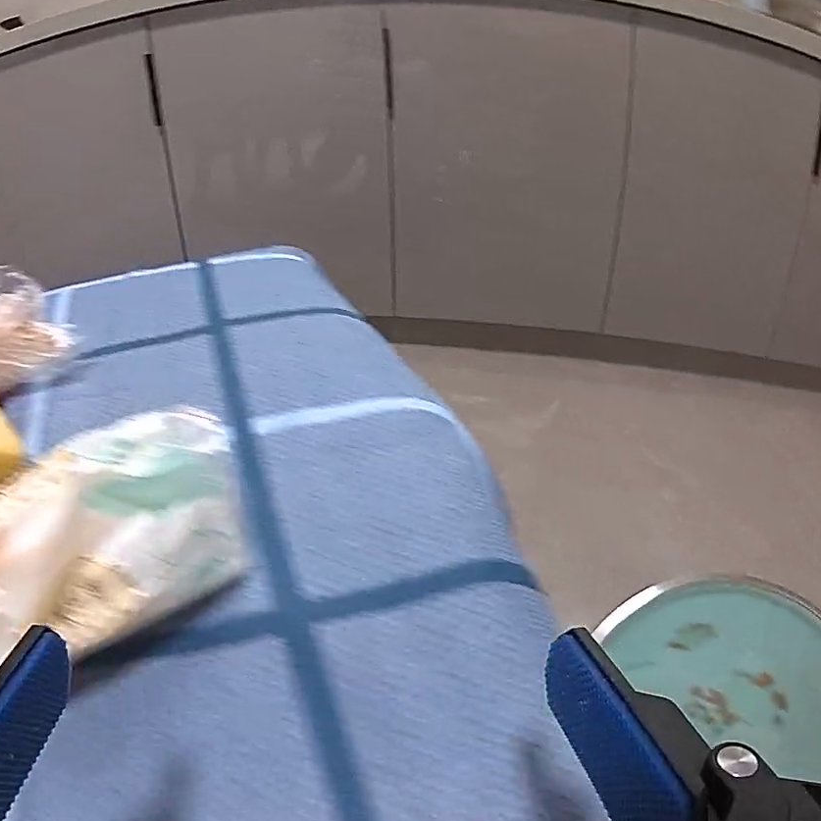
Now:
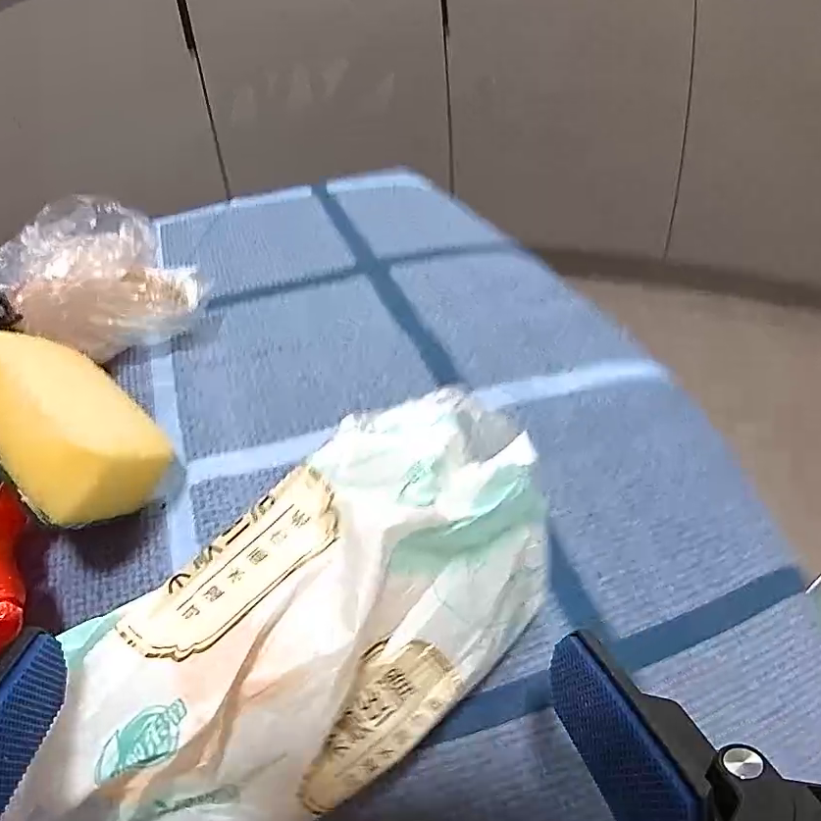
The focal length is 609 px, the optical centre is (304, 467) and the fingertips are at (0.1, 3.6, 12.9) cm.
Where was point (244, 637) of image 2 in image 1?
out of view
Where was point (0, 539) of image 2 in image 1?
out of view
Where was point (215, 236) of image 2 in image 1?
[108, 300]
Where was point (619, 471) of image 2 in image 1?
[354, 477]
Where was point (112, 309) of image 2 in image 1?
[6, 352]
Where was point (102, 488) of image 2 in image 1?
out of view
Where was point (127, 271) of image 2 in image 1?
[19, 323]
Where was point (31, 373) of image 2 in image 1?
out of view
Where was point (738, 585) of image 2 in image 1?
[432, 568]
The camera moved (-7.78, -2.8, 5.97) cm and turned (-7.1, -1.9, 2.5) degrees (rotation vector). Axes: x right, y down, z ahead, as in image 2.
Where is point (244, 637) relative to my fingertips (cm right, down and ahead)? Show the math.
Match in image 1: out of view, so can't triangulate
Estimated depth ~ 11.4 cm
Right of the camera = (x - centre x) * depth / focal length = (244 - 304) * 11.4 / 609 = -1.1 cm
Down from the camera = (y - centre y) * depth / focal length = (637 - 467) * 11.4 / 609 = 3.2 cm
Offset = (right, down, depth) - fingertips = (-1.1, 3.2, 11.4) - (0.1, 3.6, 12.9) = (-1.2, -0.4, -1.5) cm
Between the fingers? yes
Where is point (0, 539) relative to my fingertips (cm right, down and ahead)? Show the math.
Match in image 1: out of view, so can't triangulate
Estimated depth ~ 16.5 cm
Right of the camera ~ -9.1 cm
Down from the camera ~ 2.2 cm
Offset = (right, down, depth) - fingertips = (-9.1, 2.2, 16.5) - (0.1, 3.6, 12.9) = (-9.2, -1.4, 3.6) cm
Between the fingers? no
